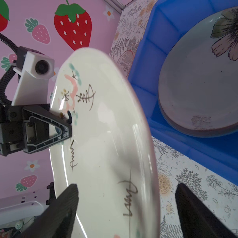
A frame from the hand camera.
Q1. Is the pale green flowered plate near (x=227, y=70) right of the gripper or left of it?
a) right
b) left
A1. a

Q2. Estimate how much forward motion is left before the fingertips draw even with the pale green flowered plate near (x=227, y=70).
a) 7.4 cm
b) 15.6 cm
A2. b

